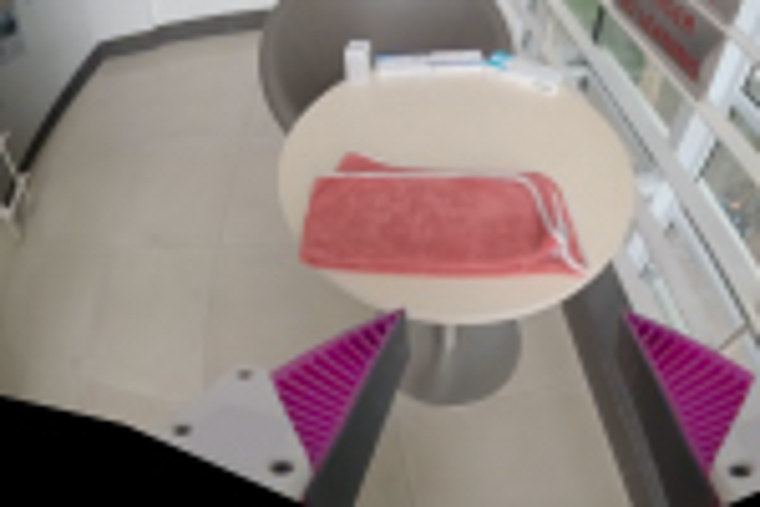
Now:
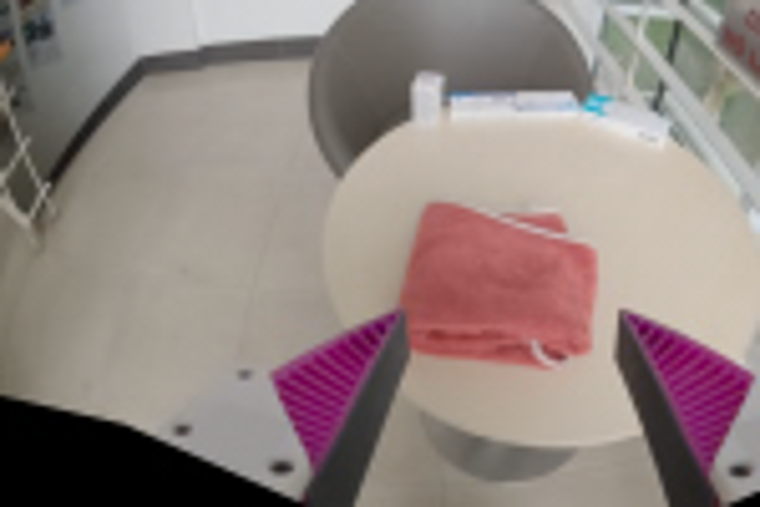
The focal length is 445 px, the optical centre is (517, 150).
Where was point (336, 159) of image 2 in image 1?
[287, 122]
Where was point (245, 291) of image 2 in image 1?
[211, 250]
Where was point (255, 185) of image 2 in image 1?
[213, 153]
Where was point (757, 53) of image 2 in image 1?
[645, 12]
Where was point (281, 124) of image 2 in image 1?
[233, 95]
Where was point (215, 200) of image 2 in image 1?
[177, 170]
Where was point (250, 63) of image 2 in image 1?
[202, 39]
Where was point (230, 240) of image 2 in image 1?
[194, 206]
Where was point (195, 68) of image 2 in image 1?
[150, 48]
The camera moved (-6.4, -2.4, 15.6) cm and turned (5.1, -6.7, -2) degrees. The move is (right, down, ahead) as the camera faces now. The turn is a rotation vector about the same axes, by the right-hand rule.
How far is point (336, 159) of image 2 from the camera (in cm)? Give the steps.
Match in image 1: (287, 122)
Lens distortion: too large to triangulate
Depth by eye ≈ 99.3 cm
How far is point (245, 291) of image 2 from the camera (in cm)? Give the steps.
Match in image 1: (211, 250)
Lens distortion: too large to triangulate
Depth by eye ≈ 118.9 cm
